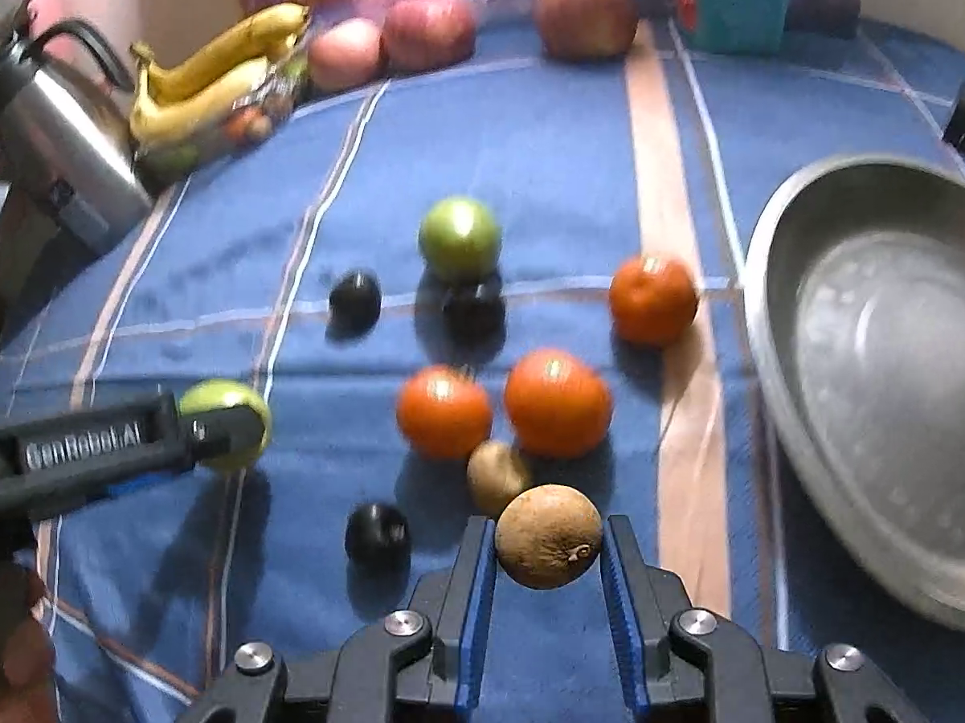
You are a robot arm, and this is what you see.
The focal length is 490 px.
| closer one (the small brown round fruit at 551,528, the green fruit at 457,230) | The small brown round fruit |
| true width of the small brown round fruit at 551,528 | 2.6 cm |
